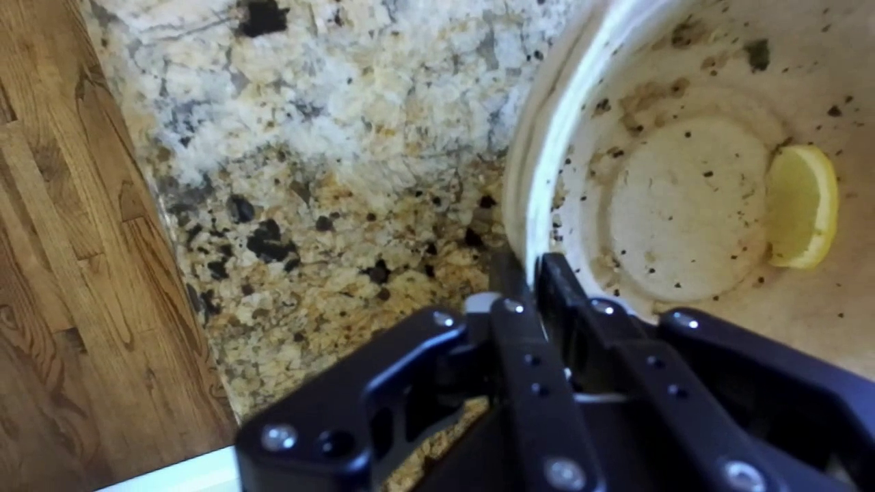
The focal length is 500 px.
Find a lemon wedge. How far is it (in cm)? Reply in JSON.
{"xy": [804, 206], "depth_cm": 20.9}
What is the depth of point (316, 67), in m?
0.216
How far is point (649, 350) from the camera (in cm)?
10.2
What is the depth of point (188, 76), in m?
0.213
